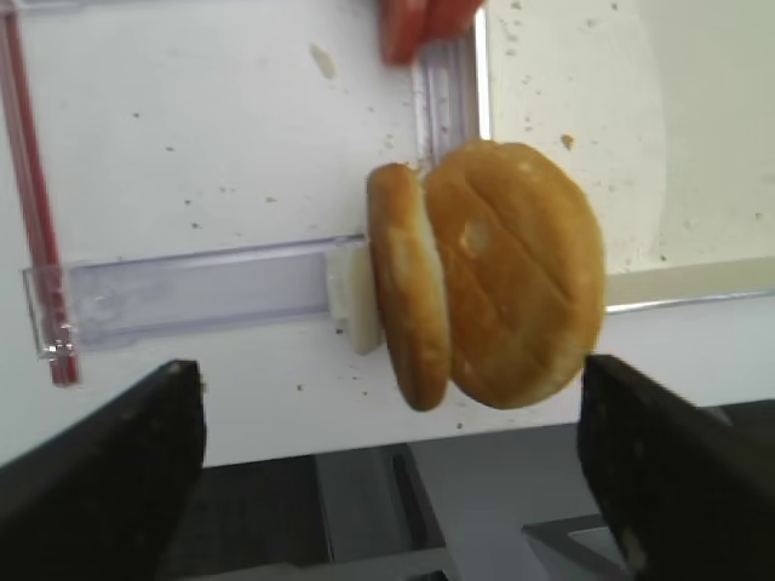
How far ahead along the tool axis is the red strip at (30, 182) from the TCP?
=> 0.140 m
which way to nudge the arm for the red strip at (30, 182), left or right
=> Left
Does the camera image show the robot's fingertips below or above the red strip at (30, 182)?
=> Below
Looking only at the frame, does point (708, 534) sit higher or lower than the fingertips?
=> Lower
